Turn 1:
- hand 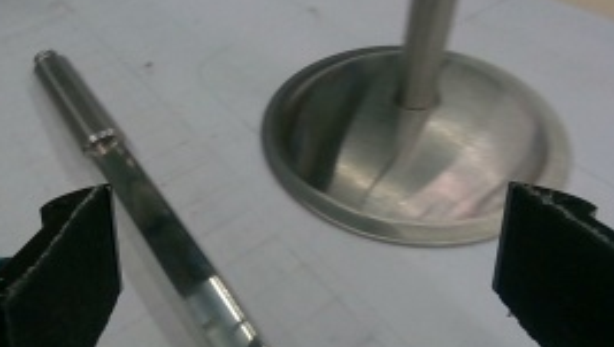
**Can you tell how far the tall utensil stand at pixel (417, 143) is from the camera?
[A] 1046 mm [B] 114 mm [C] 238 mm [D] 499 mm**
C

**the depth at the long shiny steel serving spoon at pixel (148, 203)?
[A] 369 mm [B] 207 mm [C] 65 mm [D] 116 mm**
B

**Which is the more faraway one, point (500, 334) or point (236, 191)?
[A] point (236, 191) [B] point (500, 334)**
A

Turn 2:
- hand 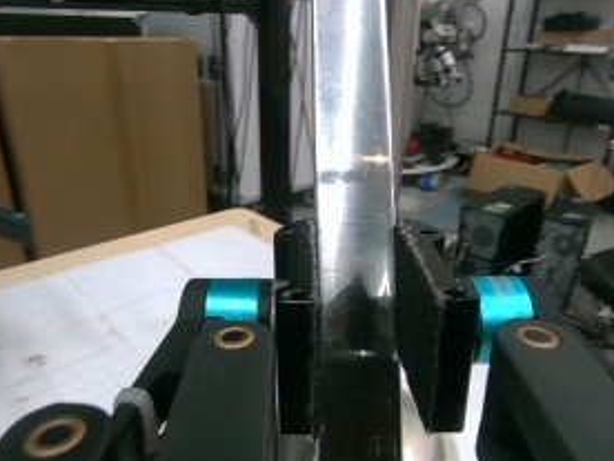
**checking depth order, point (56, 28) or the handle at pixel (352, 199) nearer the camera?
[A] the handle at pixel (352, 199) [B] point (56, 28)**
A

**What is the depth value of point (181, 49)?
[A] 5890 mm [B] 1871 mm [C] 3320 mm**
B

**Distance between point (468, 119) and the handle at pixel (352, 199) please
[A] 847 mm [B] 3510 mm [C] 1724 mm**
B

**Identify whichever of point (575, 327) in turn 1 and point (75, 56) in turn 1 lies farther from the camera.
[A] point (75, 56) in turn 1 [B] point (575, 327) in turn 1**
A

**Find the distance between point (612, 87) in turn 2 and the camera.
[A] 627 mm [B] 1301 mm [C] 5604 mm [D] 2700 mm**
D

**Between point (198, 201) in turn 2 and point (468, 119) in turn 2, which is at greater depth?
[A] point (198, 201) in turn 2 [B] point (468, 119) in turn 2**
B

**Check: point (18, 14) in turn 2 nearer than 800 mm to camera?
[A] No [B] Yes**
A

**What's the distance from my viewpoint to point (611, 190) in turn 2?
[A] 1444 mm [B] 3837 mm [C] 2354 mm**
C

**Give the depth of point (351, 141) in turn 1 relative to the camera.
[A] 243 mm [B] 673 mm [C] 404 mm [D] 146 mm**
A

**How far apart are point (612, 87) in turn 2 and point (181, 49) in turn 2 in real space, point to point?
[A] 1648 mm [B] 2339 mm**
B

